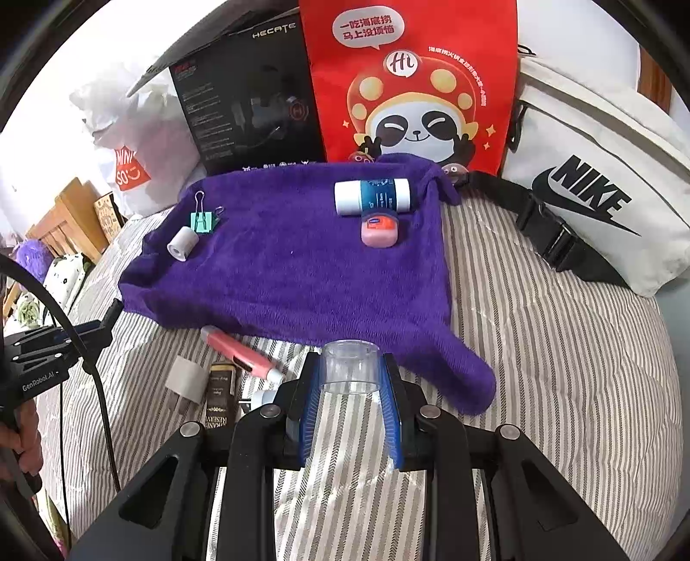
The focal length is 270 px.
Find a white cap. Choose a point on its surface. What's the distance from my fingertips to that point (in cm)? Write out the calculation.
Where the fingertips would meet: pixel (352, 366), depth ≈ 12.9 cm
White cap: pixel (348, 203), depth ≈ 25.4 cm
Forward = object depth − fingertip depth = 25.4 − 12.9 = 12.5 cm
Right of the fingertips ≈ -0.3 cm
Down from the fingertips ≈ -12.5 cm
Total distance = √(forward² + right² + down²) = √(12.5² + (-0.3)² + (-12.5)²) = 17.7 cm
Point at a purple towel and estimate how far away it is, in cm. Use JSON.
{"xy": [283, 267], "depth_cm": 24.3}
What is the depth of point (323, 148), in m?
0.317
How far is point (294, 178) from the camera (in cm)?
30.4
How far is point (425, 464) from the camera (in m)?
0.065
